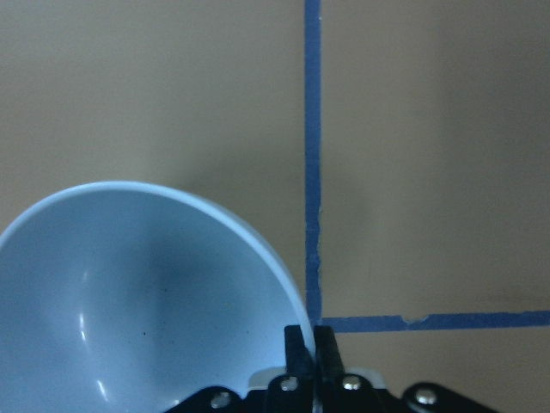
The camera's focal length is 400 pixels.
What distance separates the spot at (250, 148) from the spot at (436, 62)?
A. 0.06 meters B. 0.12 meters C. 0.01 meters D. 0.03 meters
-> B
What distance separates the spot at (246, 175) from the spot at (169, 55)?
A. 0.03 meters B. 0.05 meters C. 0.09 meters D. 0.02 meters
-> C
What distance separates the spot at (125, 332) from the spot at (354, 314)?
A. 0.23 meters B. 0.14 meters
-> B
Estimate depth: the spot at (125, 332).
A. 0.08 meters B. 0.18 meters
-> B
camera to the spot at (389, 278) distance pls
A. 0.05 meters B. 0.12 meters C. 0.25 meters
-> C
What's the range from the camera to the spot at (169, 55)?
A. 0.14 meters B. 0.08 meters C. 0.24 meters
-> C
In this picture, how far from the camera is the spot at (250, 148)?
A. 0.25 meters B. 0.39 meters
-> A
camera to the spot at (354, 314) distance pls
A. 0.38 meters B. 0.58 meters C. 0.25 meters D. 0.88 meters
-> C
